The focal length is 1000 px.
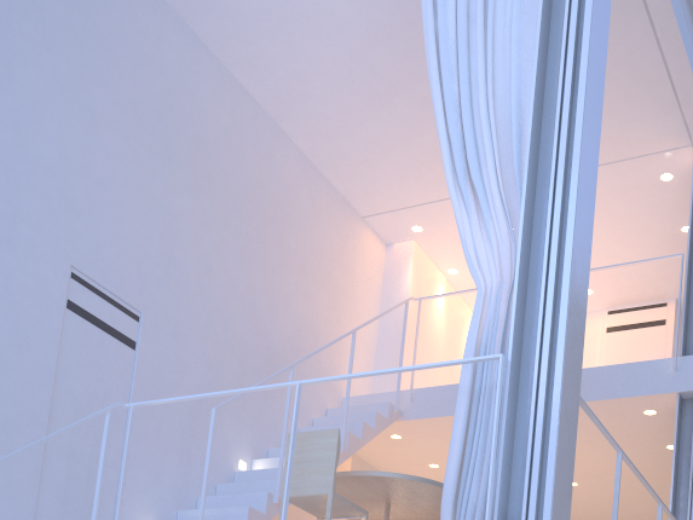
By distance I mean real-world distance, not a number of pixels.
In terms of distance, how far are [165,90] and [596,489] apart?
9.98 ft

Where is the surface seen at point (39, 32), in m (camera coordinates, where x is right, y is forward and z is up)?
(-1.05, 4.06, 0.71)

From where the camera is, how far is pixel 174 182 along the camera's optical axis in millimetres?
4541

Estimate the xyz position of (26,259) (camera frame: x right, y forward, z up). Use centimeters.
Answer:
(-110, 374, -1)

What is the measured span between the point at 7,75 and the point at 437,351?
2918 mm

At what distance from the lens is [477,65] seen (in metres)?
3.50

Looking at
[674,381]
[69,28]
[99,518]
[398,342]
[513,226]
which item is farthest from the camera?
[398,342]

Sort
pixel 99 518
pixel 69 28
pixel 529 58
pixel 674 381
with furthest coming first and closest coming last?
pixel 674 381, pixel 69 28, pixel 99 518, pixel 529 58

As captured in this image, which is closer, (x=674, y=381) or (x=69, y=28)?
(x=69, y=28)

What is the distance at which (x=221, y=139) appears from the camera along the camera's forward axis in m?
4.89

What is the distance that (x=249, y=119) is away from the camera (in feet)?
16.7

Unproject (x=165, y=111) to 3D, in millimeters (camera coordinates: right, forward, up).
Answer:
(-720, 4581, 535)

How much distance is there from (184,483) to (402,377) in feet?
5.82

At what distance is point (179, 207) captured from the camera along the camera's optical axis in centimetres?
454

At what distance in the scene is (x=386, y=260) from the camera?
603 cm

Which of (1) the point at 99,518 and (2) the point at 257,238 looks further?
(2) the point at 257,238

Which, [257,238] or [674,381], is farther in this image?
[257,238]

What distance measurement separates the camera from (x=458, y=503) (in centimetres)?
279

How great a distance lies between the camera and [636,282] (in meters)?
6.08

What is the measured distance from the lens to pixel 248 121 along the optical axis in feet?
16.7

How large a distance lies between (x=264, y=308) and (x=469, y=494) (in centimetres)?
230

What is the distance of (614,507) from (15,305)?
6.98ft

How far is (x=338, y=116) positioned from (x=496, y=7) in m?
1.70
